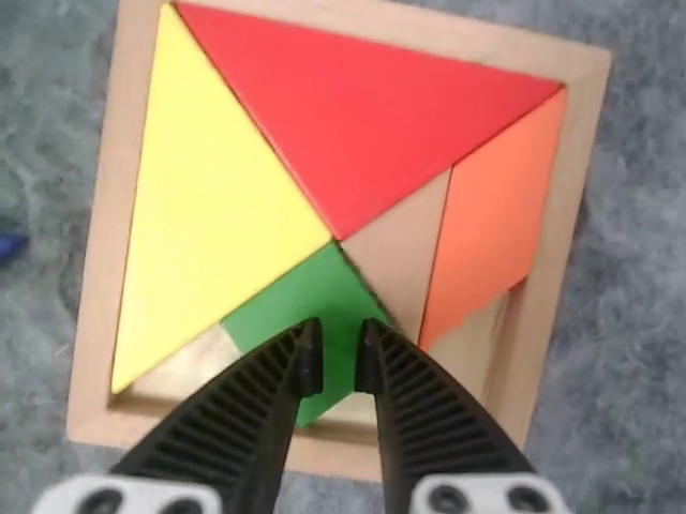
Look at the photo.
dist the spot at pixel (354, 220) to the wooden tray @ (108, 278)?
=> Looks like 2.6 in.
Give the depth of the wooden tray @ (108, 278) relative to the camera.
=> The wooden tray @ (108, 278) sits about 4.9 in away.
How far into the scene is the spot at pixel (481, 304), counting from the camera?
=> It's about 5.3 in away.
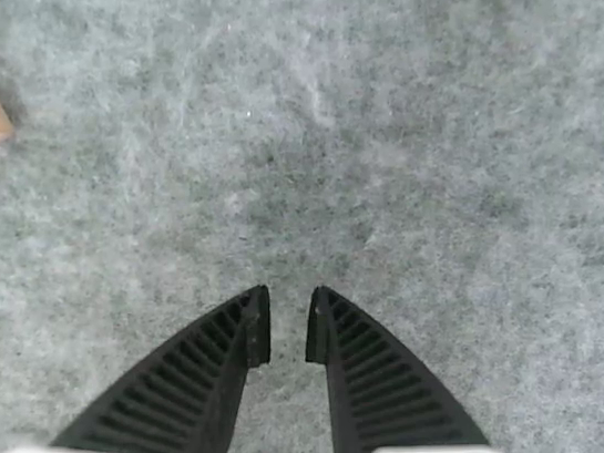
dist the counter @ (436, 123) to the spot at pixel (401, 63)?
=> Looks like 0.7 in.
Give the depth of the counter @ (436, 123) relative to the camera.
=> The counter @ (436, 123) sits about 5.5 in away.
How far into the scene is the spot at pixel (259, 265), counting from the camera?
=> It's about 5.5 in away.
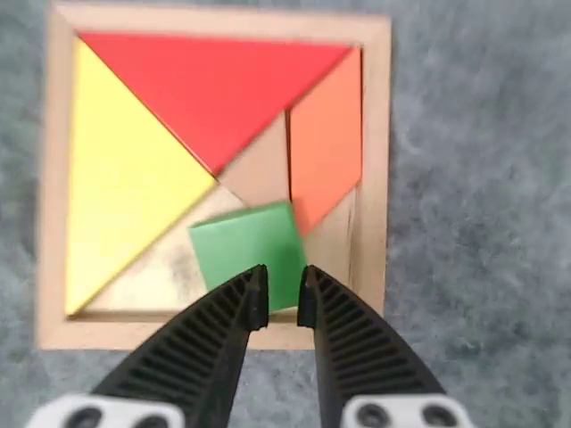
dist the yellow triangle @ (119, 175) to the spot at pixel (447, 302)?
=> Looks like 5.4 in.
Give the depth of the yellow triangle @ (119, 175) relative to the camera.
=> The yellow triangle @ (119, 175) sits about 5.9 in away.
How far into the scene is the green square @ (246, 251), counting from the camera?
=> It's about 5.7 in away.
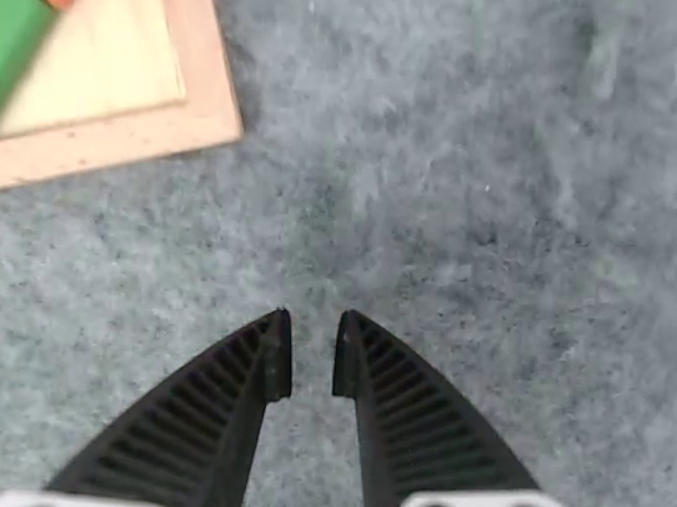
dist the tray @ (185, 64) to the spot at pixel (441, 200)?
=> Looks like 2.7 in.
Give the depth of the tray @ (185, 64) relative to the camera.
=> The tray @ (185, 64) sits about 4.9 in away.
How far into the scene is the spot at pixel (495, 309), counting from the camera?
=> It's about 5.8 in away.
